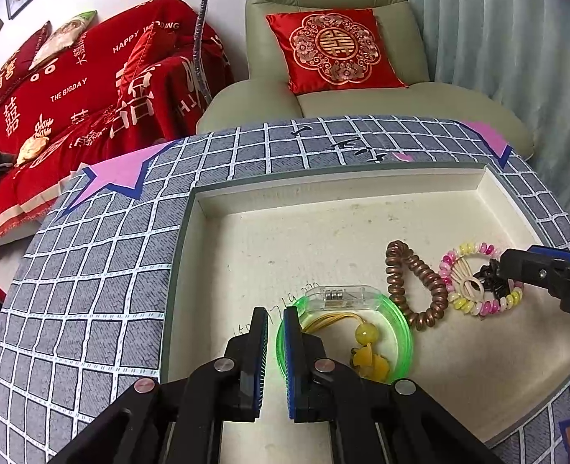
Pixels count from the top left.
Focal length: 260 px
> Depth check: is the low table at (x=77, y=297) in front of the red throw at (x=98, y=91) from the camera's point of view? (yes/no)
Yes
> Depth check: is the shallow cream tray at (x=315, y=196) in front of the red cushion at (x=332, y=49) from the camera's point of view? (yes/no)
Yes
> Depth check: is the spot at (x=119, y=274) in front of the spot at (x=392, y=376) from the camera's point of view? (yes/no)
No
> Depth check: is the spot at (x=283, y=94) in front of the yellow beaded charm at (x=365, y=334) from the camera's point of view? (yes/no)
No
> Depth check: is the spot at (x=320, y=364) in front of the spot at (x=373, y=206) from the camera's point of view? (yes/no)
Yes
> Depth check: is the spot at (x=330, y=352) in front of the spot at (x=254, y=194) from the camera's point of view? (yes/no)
Yes
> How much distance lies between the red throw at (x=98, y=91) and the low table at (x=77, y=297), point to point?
54.4 inches
